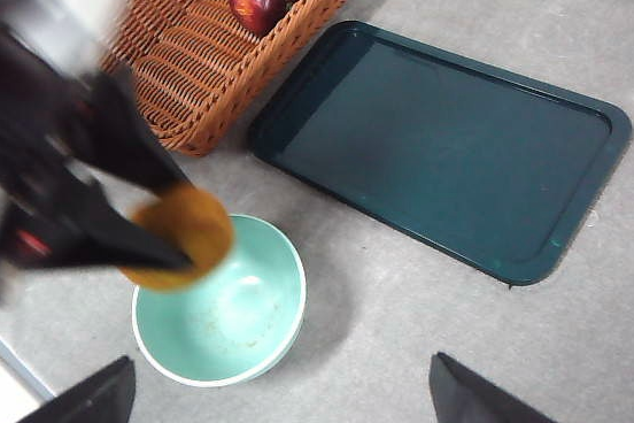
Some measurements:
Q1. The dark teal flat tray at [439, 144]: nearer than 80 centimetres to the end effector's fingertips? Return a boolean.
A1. True

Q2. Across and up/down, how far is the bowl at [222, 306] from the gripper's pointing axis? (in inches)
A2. 1.8 inches left / 4.6 inches down.

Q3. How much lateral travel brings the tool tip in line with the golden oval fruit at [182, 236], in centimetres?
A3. 5.3 centimetres left.

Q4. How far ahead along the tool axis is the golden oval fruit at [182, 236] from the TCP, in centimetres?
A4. 14.8 centimetres.

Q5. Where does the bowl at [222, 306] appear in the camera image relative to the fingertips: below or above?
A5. Above.

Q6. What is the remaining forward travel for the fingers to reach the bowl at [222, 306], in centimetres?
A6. 25.2 centimetres.

